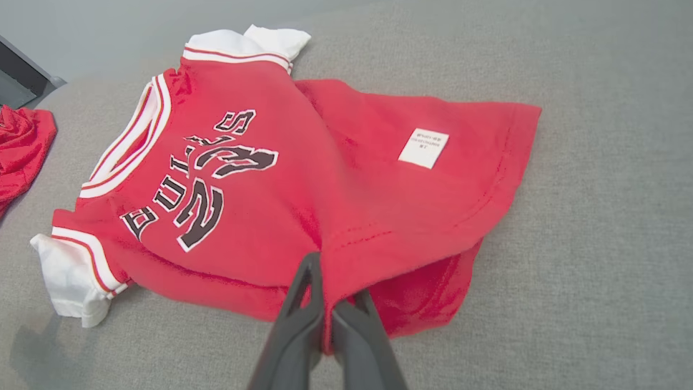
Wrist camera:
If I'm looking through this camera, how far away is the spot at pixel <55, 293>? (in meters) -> Looks like 0.285 meters.
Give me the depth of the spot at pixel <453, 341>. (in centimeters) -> 20.7 centimeters from the camera.
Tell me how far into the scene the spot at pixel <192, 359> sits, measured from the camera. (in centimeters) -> It's roughly 25.1 centimeters from the lens.
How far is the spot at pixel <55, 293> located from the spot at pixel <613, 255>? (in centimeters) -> Somewhere around 42.3 centimeters.
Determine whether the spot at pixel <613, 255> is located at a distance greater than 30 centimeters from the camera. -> No
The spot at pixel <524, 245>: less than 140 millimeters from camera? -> No
